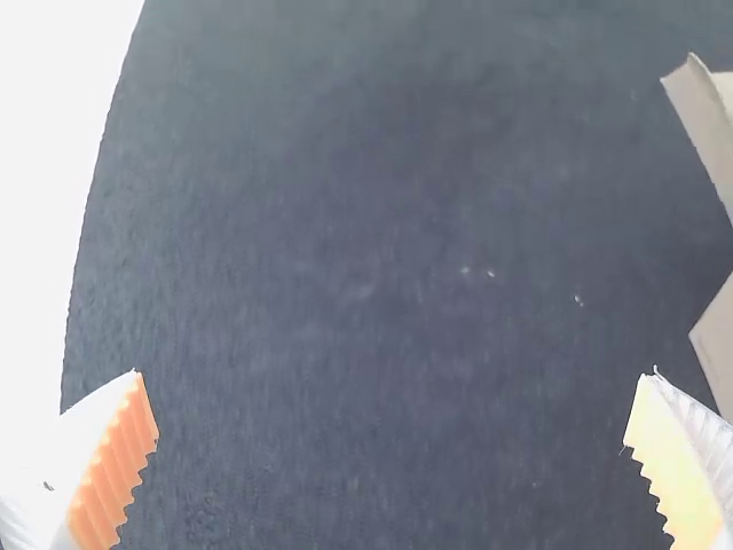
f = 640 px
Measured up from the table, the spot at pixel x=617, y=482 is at zero inches.
